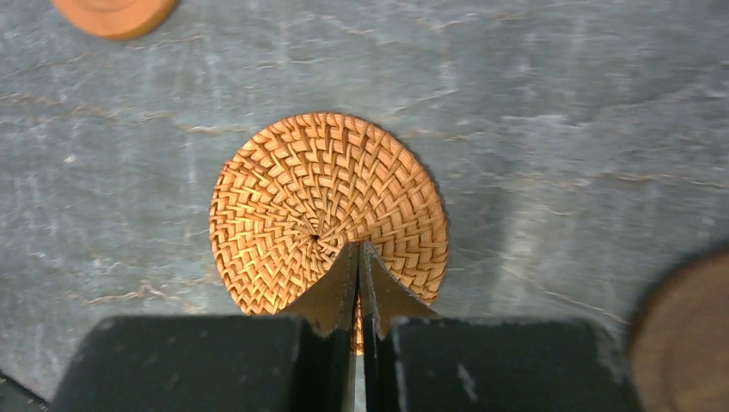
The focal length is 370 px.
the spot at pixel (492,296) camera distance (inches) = 5.8
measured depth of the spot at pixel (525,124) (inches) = 5.3
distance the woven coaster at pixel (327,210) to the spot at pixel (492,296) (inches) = 3.0
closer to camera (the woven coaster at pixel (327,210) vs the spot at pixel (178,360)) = spot at pixel (178,360)
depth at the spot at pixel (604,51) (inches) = 4.9
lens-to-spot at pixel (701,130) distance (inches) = 4.7
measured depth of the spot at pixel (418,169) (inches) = 5.7
